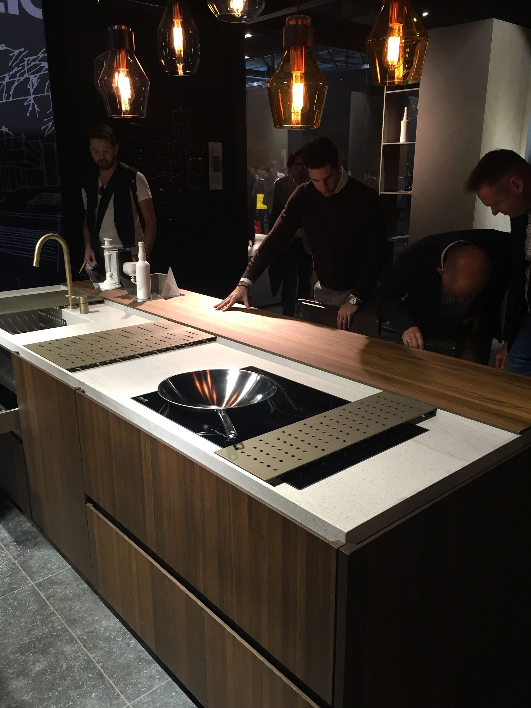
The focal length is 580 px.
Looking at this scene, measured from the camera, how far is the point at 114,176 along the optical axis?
12.6 ft

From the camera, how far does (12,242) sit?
3.74 meters

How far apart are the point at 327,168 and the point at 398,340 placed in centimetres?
191

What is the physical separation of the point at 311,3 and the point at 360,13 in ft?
1.66

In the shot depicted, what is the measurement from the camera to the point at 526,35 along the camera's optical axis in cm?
480

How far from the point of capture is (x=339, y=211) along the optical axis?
9.95 feet

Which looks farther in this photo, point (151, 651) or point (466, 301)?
point (466, 301)

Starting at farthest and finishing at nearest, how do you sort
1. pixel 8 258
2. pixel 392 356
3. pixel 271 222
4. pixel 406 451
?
pixel 271 222
pixel 8 258
pixel 392 356
pixel 406 451

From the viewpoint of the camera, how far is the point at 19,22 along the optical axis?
3.40 metres

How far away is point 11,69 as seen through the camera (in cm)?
348

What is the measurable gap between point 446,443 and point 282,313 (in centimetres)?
431

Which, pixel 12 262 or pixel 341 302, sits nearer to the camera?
pixel 341 302

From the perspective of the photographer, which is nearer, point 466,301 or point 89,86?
point 466,301

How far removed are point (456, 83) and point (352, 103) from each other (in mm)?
859

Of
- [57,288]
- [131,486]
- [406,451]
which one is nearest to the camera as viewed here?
[406,451]

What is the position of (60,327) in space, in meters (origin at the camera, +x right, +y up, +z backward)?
(-0.90, 0.12, -2.54)

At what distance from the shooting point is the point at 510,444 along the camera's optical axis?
130 cm

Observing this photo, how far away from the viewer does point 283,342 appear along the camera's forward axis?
207cm

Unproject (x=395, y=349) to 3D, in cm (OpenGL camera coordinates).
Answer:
(46, 2, -203)

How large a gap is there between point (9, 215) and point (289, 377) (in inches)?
108

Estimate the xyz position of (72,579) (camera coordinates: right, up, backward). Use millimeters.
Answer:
(-715, -835, -2139)

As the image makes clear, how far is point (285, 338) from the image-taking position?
2.13 meters

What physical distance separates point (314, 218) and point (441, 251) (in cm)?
89
